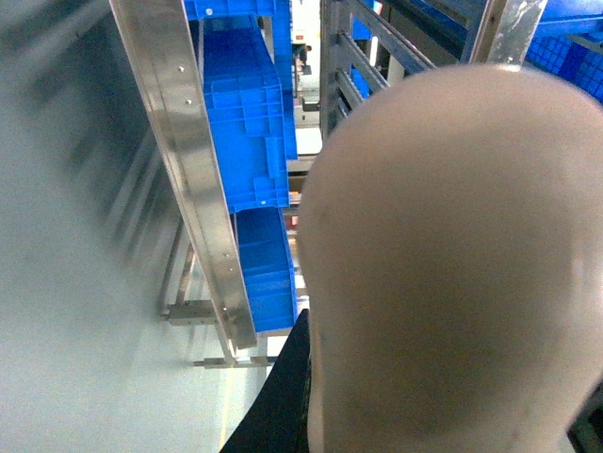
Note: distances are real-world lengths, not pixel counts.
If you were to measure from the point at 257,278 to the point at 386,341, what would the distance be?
101.7 centimetres

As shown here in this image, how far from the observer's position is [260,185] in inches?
33.63

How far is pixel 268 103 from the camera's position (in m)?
0.731

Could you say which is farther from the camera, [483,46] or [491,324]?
[483,46]

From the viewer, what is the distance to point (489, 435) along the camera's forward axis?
6.1cm

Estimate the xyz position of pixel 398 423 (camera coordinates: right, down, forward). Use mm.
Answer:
(14, 32, 64)

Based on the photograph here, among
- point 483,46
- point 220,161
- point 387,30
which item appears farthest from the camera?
point 387,30

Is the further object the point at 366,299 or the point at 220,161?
the point at 220,161

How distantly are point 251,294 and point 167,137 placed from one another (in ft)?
1.830

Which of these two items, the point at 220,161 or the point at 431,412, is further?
the point at 220,161

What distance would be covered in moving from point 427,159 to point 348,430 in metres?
0.048

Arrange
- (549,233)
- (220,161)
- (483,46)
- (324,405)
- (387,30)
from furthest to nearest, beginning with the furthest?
(387,30) → (220,161) → (483,46) → (324,405) → (549,233)

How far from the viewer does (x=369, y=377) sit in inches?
2.50

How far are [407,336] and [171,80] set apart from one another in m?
0.658

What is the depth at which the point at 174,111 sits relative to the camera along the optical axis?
647mm

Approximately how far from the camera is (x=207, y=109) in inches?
28.24

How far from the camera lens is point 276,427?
0.071m

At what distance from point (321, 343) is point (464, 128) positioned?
0.044 meters

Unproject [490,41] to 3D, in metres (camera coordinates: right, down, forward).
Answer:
(0.279, -0.303, 0.593)

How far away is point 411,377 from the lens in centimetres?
6.0

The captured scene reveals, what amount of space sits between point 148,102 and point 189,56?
0.106 meters

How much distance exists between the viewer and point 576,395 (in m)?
0.061

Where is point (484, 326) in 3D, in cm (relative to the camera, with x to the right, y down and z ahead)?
(2.5, 1.3, 5.5)
